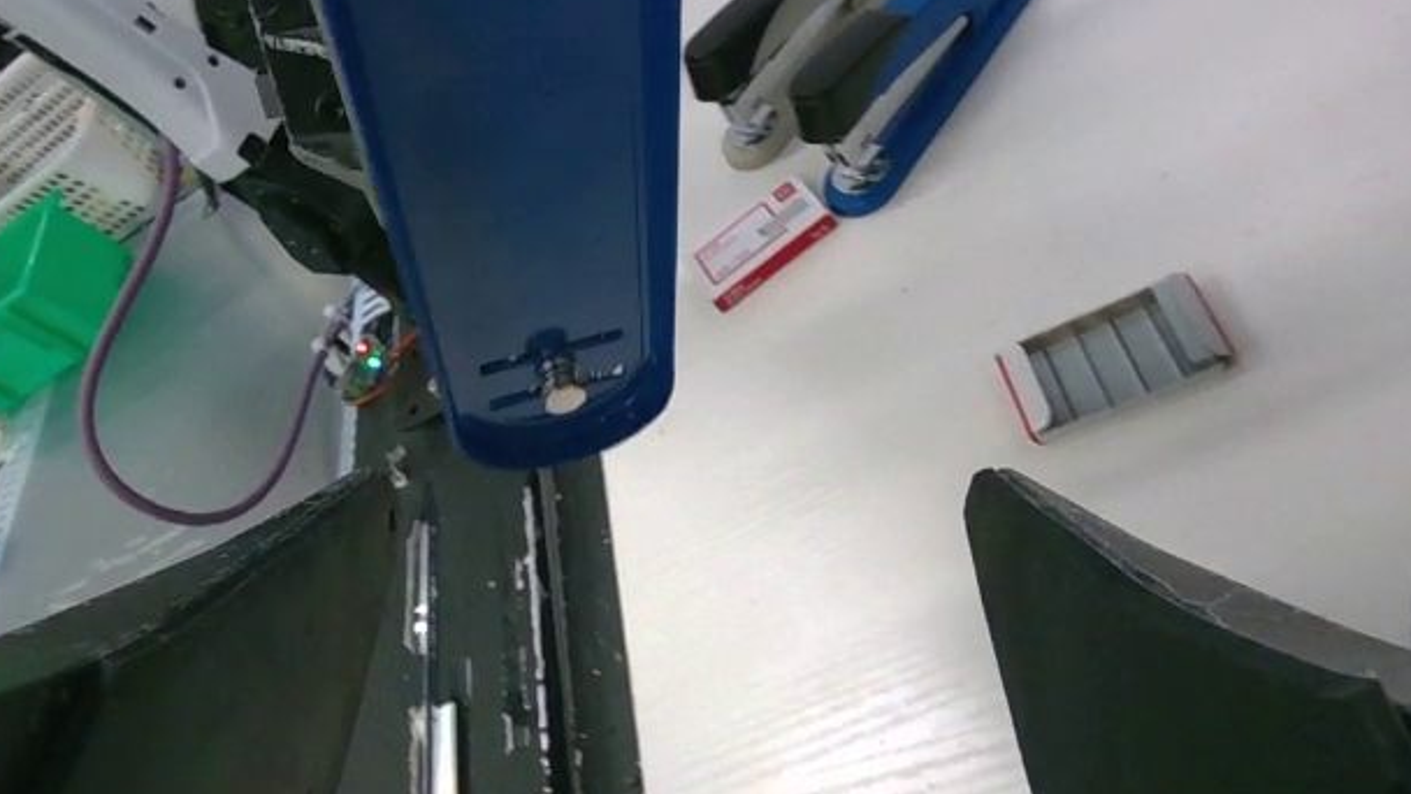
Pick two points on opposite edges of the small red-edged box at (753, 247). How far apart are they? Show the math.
Real size: about 6.5 cm
Edge pixels: (705, 285), (815, 200)
Apparent size = sqrt((815 - 705)^2 + (285 - 200)^2) = 139 px
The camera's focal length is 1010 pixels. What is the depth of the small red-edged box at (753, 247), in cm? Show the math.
Depth = focal length * real size / apparent size = 1010 * 6.5 / 139 = 47.2 cm
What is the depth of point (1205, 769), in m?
0.082
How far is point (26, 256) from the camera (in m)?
0.834
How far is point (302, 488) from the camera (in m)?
0.572
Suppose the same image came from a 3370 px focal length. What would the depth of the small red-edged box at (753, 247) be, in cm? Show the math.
Depth = focal length * real size / apparent size = 3370 * 6.5 / 139 = 157.6 cm
